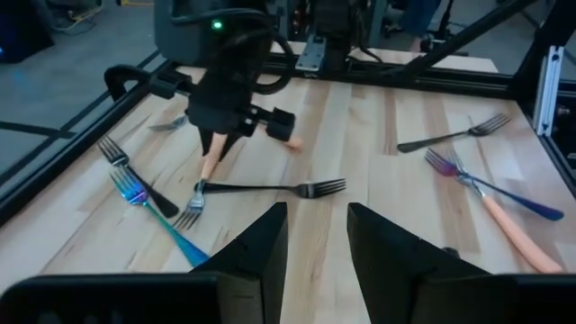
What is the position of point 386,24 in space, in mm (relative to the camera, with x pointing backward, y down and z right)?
(-2651, -1282, 875)

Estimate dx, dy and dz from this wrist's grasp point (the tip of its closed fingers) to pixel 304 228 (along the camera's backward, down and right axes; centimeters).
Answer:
(-25.1, 5.9, 0.7)

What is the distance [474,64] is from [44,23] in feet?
11.97

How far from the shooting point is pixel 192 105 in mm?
302

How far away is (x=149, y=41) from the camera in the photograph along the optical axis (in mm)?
2818

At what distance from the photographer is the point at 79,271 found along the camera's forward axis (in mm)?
320

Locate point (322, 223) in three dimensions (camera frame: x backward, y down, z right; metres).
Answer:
(-0.364, 0.074, 0.040)

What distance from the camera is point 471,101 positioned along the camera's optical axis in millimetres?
562

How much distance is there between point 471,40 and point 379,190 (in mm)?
347

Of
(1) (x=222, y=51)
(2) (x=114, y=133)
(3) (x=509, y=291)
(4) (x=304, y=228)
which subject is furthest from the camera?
(2) (x=114, y=133)

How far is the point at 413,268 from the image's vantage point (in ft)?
0.20

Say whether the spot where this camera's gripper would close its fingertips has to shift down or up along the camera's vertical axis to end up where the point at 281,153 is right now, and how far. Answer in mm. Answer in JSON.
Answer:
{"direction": "up", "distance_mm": 37}

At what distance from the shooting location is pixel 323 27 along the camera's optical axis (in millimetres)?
550

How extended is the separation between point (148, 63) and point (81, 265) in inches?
101.61

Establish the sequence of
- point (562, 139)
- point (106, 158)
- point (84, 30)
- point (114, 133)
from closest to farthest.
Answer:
point (106, 158) < point (114, 133) < point (562, 139) < point (84, 30)

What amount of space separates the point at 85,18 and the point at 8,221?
12.830 feet

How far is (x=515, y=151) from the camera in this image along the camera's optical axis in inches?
17.98

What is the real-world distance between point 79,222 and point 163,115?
236 mm

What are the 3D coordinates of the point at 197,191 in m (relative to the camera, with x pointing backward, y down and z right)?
(-0.399, 0.036, -0.128)

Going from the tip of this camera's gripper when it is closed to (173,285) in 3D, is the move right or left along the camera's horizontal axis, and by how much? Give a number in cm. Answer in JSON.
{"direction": "left", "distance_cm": 2.4}

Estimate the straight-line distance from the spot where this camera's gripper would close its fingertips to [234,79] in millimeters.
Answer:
252

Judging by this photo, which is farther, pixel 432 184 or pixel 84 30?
pixel 84 30

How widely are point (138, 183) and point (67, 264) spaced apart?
12.5cm

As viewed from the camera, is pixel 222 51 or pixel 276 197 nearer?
pixel 222 51

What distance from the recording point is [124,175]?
42.3 cm

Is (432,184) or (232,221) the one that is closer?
(232,221)

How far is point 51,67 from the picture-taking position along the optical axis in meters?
2.44
